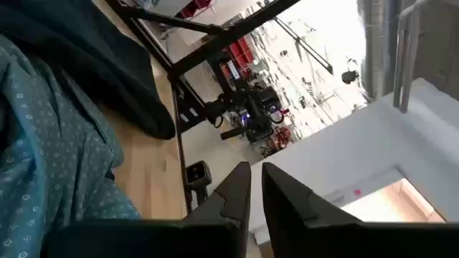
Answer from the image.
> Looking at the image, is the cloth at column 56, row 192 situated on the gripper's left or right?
left
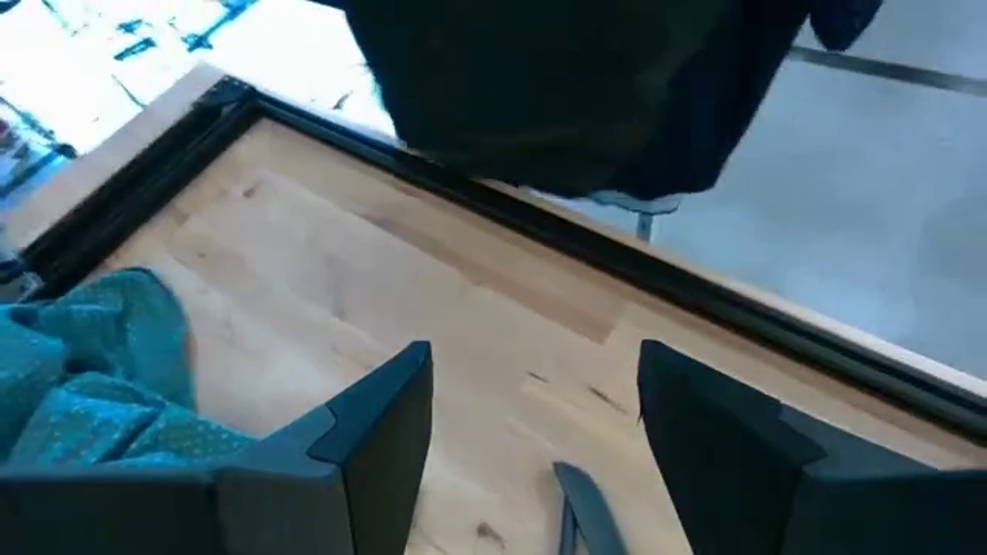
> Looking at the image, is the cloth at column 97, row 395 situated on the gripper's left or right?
left
